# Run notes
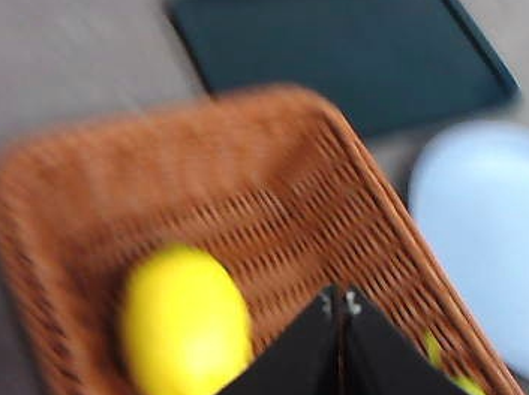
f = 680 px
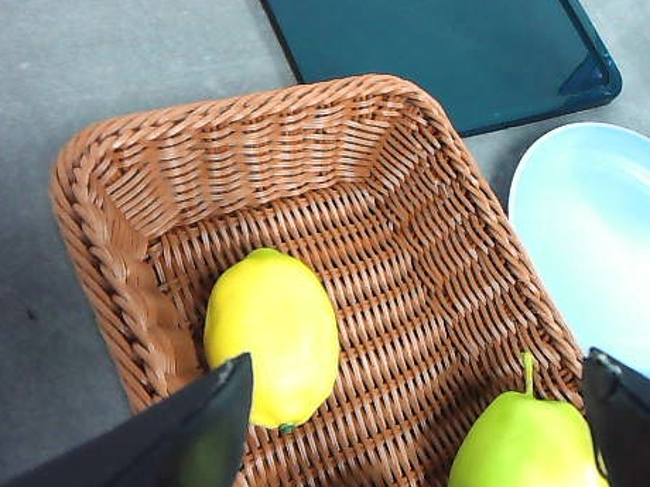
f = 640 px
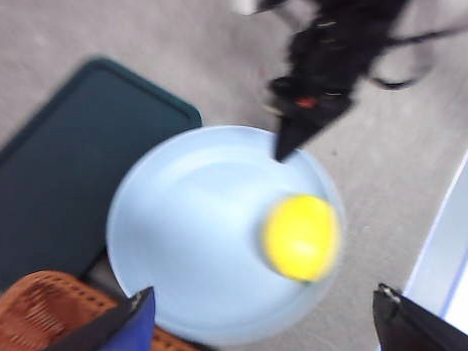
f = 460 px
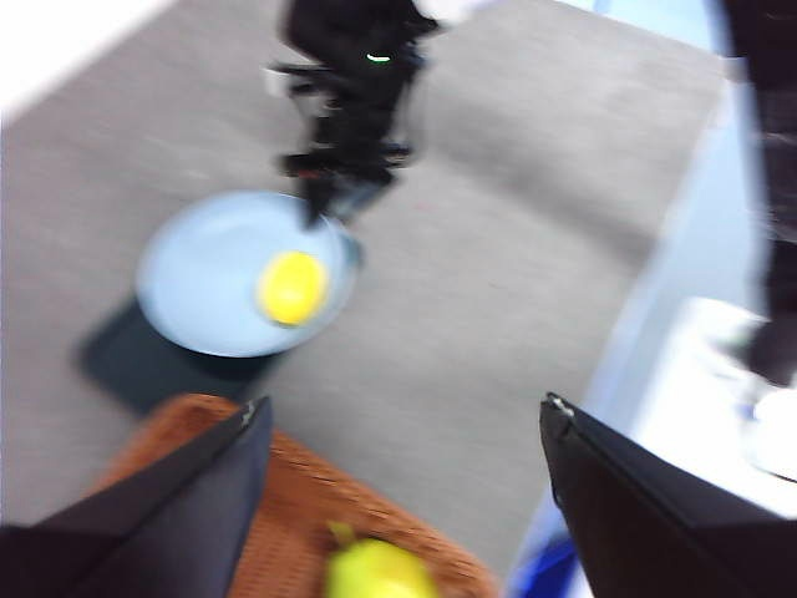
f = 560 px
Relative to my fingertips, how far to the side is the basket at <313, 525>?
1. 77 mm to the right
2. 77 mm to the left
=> 2
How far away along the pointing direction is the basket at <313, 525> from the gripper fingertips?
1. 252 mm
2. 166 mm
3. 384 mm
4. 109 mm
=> 1
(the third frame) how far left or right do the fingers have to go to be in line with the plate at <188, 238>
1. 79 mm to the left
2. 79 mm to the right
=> 1
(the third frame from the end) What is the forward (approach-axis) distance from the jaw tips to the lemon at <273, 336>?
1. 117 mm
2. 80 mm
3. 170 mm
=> 1
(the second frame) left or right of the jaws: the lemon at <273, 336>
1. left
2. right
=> 1
